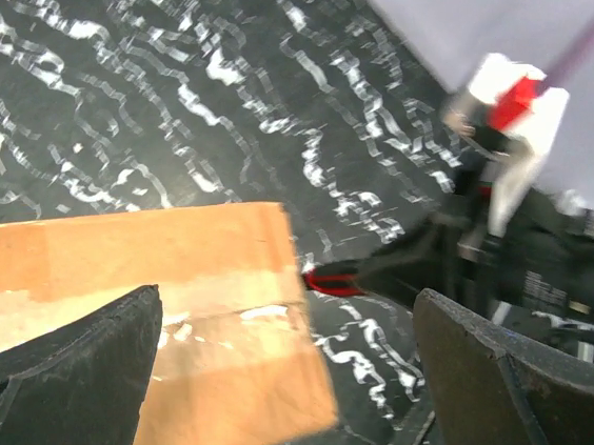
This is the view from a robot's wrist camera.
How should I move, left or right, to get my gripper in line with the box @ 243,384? Left.
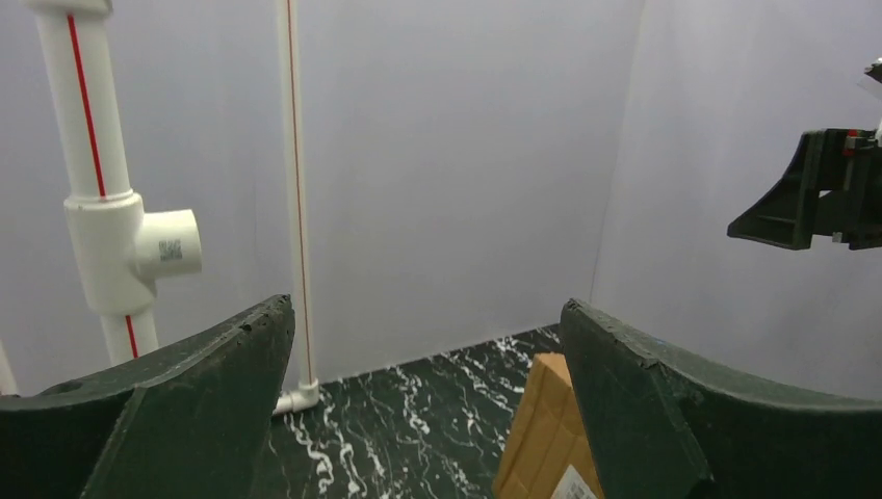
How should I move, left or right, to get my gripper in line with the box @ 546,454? Right.
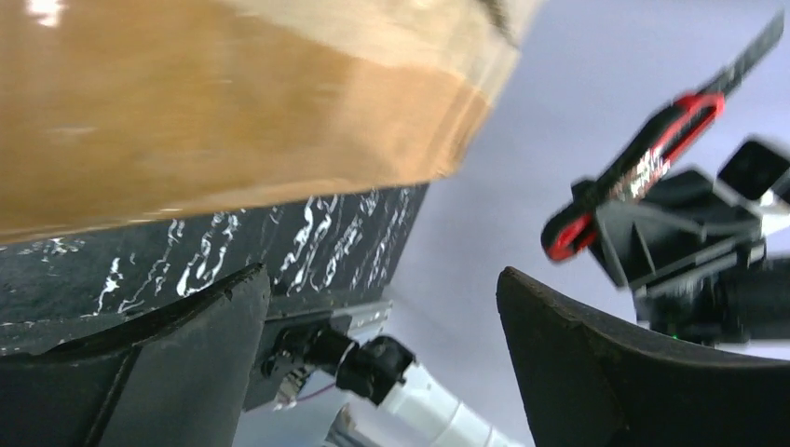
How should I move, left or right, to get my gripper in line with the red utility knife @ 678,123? Right.
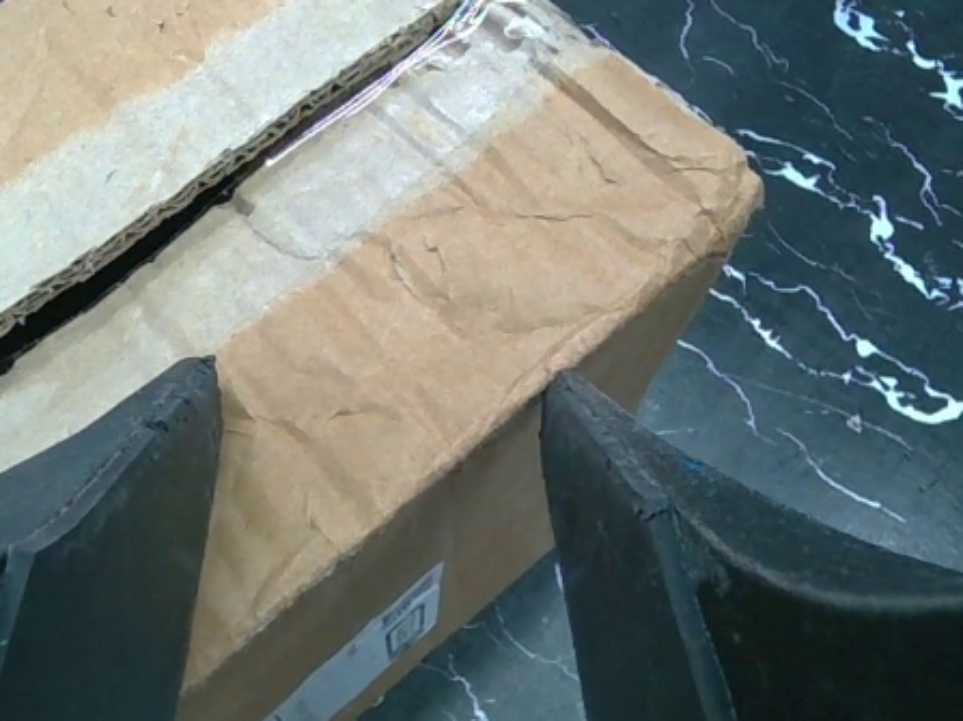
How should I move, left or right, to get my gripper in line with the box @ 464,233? Right.
